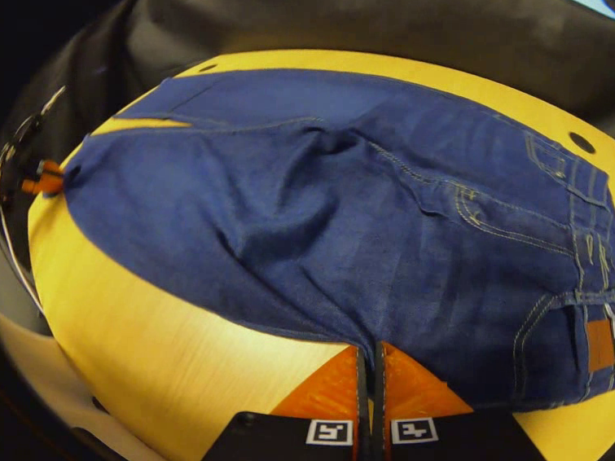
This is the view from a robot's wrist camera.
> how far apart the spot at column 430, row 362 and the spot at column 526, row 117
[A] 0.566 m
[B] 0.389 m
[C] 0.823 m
[B] 0.389 m
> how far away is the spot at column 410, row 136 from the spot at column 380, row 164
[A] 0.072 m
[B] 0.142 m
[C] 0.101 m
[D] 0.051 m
[D] 0.051 m
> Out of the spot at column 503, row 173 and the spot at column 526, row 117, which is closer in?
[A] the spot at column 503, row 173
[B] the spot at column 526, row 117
[A] the spot at column 503, row 173
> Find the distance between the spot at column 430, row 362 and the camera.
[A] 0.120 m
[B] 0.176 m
[A] 0.120 m
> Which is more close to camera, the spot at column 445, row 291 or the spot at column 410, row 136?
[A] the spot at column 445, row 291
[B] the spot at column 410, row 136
[A] the spot at column 445, row 291
